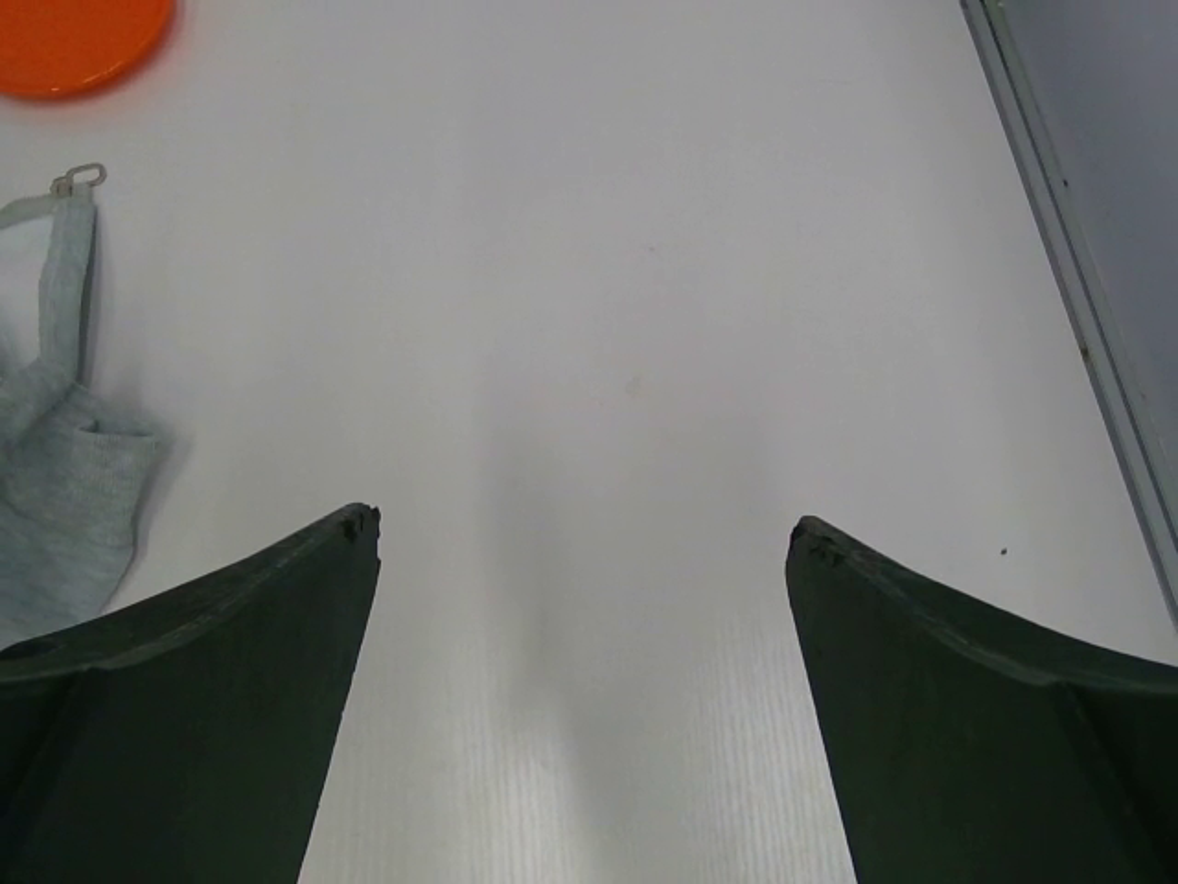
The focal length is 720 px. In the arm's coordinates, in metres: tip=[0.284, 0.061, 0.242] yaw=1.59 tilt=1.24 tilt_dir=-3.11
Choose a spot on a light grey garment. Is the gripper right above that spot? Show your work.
Light grey garment: at (76, 455)
Going straight down, the gripper lands at: (600, 640)
Error right in the image: about -0.282 m
Error up in the image: about 0.093 m
Image right, in the arm's axes = (cos(yaw), sin(yaw)) = (cos(1.59), sin(1.59)) = (-0.019, 1.000)
Image up, in the arm's axes = (-sin(yaw), cos(yaw)) = (-1.000, -0.019)
Move = error right * image right + error up * image up = -0.282 * (-0.019, 1.000) + 0.093 * (-1.000, -0.019) = (-0.088, -0.284) m
Goal = tip + move = (0.284, 0.061) + (-0.088, -0.284) = (0.196, -0.223) m
Distance to move = sqrt((-0.088)^2 + (-0.284)^2) = 0.297 m
Lined up (within 0.02 m)? 0.297 >= 0.02, so no
